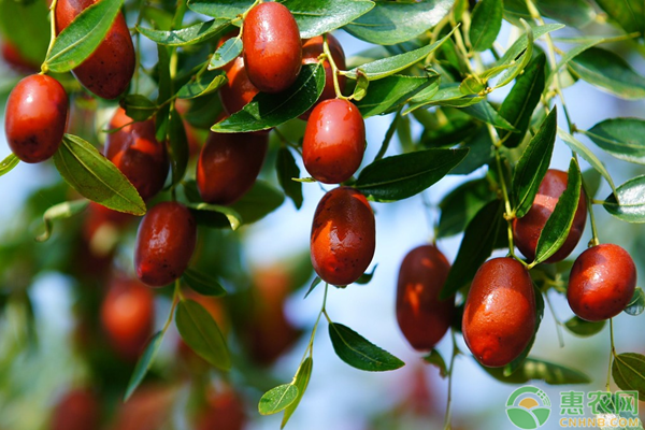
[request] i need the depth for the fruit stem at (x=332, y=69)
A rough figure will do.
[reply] 35 cm
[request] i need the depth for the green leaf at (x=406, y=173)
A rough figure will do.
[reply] 36 cm
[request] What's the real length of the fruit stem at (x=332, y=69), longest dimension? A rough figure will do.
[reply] 2 cm
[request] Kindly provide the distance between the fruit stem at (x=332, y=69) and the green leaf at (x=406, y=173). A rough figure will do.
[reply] 4 cm
